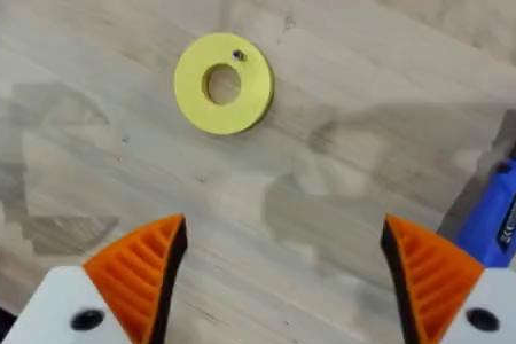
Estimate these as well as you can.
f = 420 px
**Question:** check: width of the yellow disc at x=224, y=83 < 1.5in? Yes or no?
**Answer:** No.

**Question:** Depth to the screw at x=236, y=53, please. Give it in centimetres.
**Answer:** 36.3

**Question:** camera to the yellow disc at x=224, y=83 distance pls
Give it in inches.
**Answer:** 15.3

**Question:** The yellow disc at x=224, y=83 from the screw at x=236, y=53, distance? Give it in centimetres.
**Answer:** 3.5

